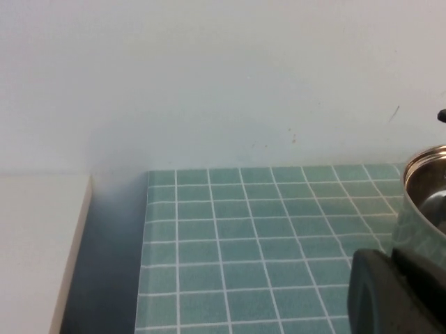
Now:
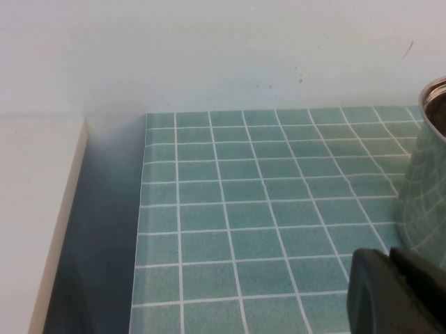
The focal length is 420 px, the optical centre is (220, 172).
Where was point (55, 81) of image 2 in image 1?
[64, 142]
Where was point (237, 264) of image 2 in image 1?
[233, 326]
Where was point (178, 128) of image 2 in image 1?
[178, 186]
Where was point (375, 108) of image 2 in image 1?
[365, 166]
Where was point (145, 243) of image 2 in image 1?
[145, 304]
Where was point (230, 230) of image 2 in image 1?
[226, 291]
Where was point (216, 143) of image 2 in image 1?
[214, 201]
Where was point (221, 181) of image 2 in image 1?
[219, 240]
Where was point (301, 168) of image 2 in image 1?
[294, 227]
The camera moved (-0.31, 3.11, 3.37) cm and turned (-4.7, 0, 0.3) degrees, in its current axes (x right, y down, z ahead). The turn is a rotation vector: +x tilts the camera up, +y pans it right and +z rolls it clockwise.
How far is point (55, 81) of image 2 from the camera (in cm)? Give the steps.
Same point in image 1: (64, 142)
Lens distortion: small
With the camera's turn undone = (64, 142) rotated by (4.7, 0, -0.3) degrees = (62, 108)
Shift in y = 108 - 81 = 27 px
Pixels from centre = 108 - 172 = -64 px
Depth = (focal length * move down - pixels from centre * move ahead) / shift = (420 * 3.11 - (-64) * 3.37) / 27 = (1306.2 - (-215.68)) / 27 = 1521.88 / 27 = 56.4 cm
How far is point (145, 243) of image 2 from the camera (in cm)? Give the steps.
Same point in image 1: (145, 304)
Lens distortion: small
With the camera's turn undone = (145, 304) rotated by (4.7, 0, -0.3) degrees = (147, 267)
Shift in y = 267 - 243 = 24 px
Pixels from centre = 267 - 172 = 95 px
Depth = (focal length * move down - pixels from centre * move ahead) / shift = (420 * 3.11 - 95 * 3.37) / 24 = (1306.2 - 320.15) / 24 = 986.05 / 24 = 41.1 cm
